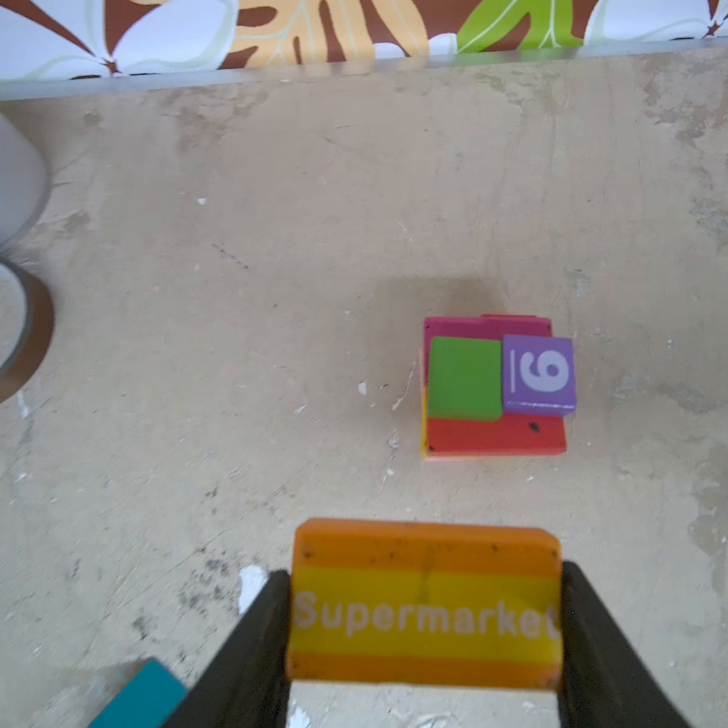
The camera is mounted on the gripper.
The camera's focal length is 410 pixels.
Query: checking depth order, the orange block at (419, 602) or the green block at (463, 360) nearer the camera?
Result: the orange block
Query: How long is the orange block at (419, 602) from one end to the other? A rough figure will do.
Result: 54 mm
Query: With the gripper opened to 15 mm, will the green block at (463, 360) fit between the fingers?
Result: no
